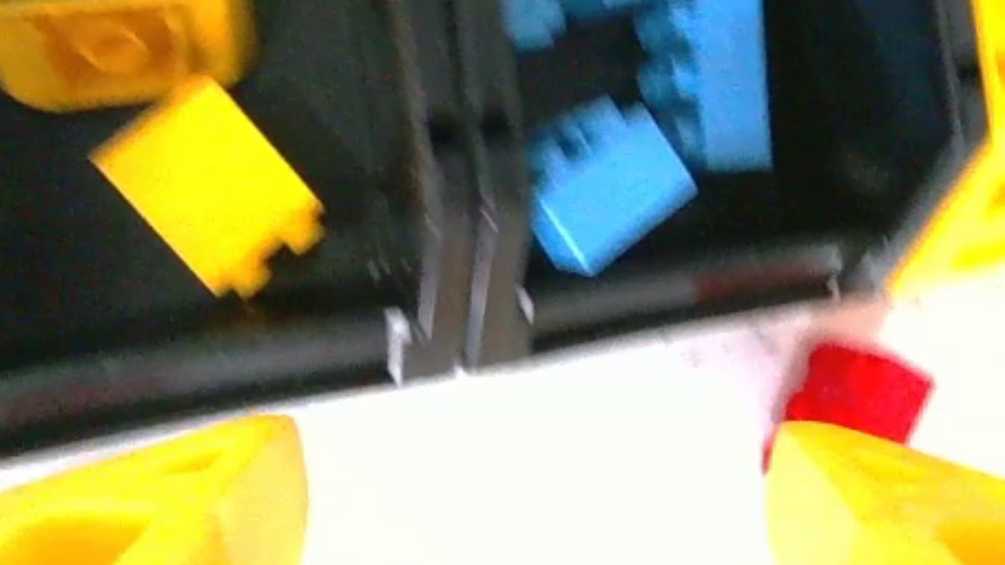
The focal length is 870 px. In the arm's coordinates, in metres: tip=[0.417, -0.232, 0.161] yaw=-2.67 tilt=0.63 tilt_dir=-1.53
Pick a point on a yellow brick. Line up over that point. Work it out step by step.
Yellow brick: at (191, 165)
Where the gripper would land: (407, 347)
Error right in the picture ~ -0.047 m
Error up in the picture ~ 0.040 m
Picture right, in the arm's axes = (cos(yaw), sin(yaw)) = (cos(-2.67), sin(-2.67)) = (-0.891, -0.454)
Picture up, in the arm's axes = (-sin(yaw), cos(yaw)) = (0.454, -0.891)
Move = error right * picture right + error up * picture up = -0.047 * (-0.891, -0.454) + 0.040 * (0.454, -0.891) = (0.060, -0.014) m
Target = tip + move = (0.417, -0.232) + (0.060, -0.014) = (0.477, -0.246) m
Distance to move = sqrt(0.060**2 + (-0.014)**2) = 0.062 m
Already lined up (within 0.02 m)? 0.062 >= 0.02, so no
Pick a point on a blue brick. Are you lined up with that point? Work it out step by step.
Blue brick: at (609, 176)
Where the gripper would land: (407, 347)
Error right in the picture ~ 0.040 m
Error up in the picture ~ 0.038 m
Picture right, in the arm's axes = (cos(yaw), sin(yaw)) = (cos(-2.67), sin(-2.67)) = (-0.891, -0.454)
Picture up, in the arm's axes = (-sin(yaw), cos(yaw)) = (0.454, -0.891)
Move = error right * picture right + error up * picture up = 0.040 * (-0.891, -0.454) + 0.038 * (0.454, -0.891) = (-0.018, -0.052) m
Target = tip + move = (0.417, -0.232) + (-0.018, -0.052) = (0.399, -0.284) m
Distance to move = sqrt((-0.018)**2 + (-0.052)**2) = 0.055 m
Lined up (within 0.02 m)? 0.055 >= 0.02, so no
